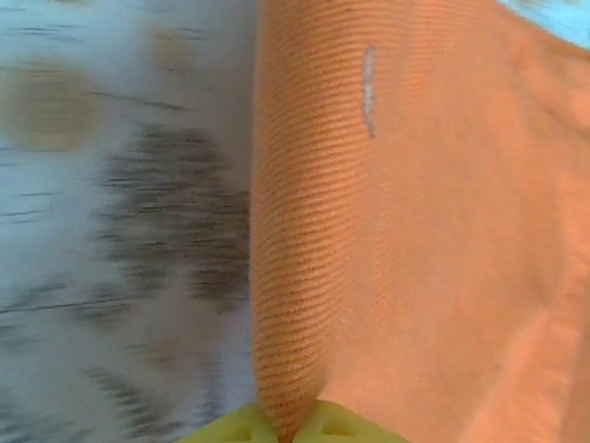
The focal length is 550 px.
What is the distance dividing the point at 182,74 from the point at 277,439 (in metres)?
0.14

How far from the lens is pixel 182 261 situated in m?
0.19

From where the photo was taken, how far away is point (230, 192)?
202mm

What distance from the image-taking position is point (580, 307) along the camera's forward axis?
0.35m

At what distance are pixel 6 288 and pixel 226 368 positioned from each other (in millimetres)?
84

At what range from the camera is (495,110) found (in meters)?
0.27

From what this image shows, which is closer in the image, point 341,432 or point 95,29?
point 341,432

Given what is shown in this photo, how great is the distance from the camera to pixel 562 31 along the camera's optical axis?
0.32 m

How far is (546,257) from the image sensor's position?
1.064ft

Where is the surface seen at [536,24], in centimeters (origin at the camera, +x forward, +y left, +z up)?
(30.1, -12.9, 10.5)

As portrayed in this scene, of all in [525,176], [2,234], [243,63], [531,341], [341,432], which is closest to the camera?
[341,432]

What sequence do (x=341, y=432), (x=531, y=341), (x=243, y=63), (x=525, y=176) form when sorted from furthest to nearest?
(x=531, y=341) → (x=525, y=176) → (x=243, y=63) → (x=341, y=432)

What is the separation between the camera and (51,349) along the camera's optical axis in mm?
170

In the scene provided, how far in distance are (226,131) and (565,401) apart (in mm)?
294

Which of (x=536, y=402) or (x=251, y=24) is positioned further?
(x=536, y=402)

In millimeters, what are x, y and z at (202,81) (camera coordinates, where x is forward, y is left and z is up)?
(192, 32, 48)

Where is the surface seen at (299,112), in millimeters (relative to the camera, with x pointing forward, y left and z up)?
(93, -1, 18)

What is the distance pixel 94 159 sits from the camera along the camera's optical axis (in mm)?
172

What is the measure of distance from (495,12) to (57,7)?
20.5 centimetres

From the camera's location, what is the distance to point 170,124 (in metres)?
0.19

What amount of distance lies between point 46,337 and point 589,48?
334mm

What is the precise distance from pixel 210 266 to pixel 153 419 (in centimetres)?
5.8

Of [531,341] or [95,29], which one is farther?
[531,341]
